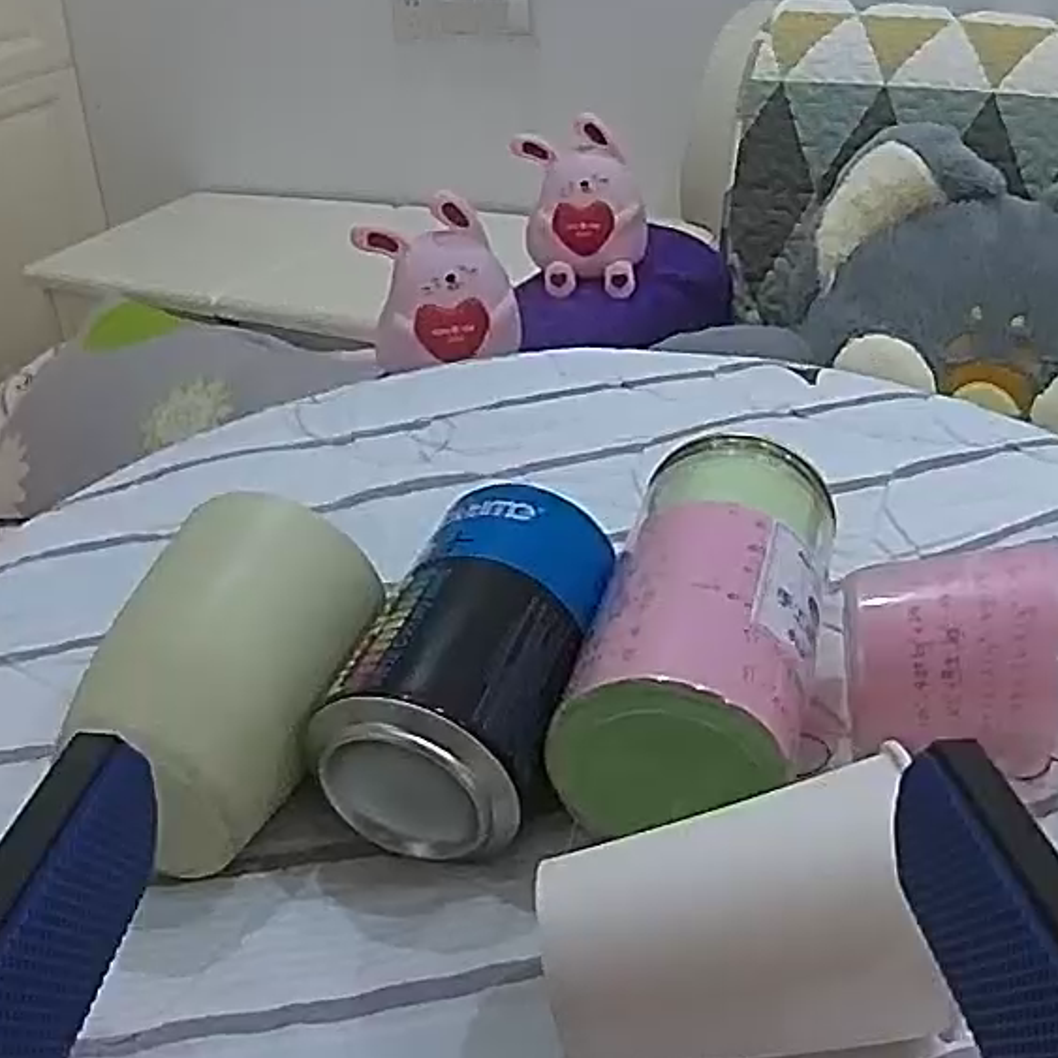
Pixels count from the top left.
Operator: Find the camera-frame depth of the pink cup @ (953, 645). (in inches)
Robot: The camera is 12.0 in from the pink cup @ (953, 645).
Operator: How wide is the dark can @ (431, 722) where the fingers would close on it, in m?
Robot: Something like 0.056 m.
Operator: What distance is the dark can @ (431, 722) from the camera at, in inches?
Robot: That's 11.5 in.
